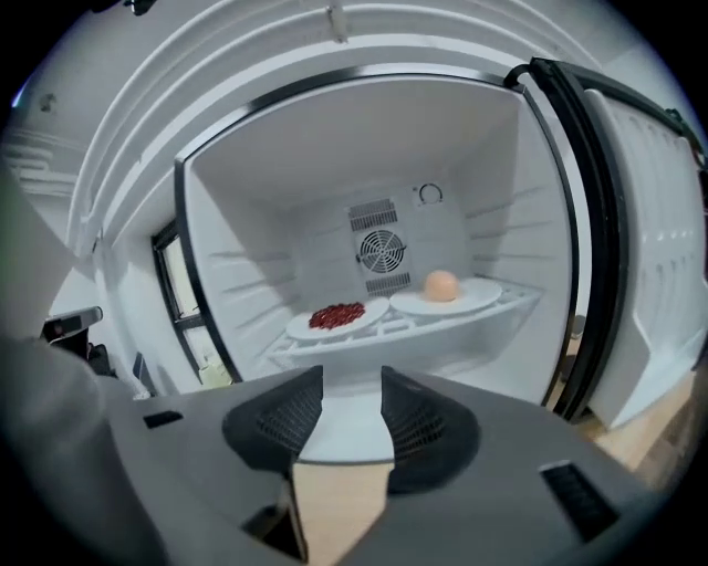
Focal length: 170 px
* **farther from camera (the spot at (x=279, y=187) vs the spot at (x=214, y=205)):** The spot at (x=279, y=187).
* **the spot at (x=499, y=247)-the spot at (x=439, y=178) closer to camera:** The spot at (x=499, y=247).
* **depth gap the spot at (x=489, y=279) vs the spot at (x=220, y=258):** 9.7 cm.
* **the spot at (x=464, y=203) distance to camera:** 25.9 cm.
